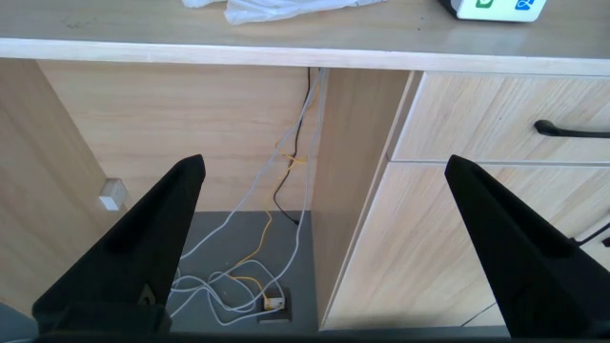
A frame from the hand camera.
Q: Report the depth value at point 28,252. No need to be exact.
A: roughly 0.79 m
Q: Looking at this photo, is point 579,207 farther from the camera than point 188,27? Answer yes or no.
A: yes
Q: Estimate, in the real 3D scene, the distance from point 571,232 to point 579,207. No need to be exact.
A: roughly 0.09 m
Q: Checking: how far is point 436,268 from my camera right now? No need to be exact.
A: roughly 0.64 m
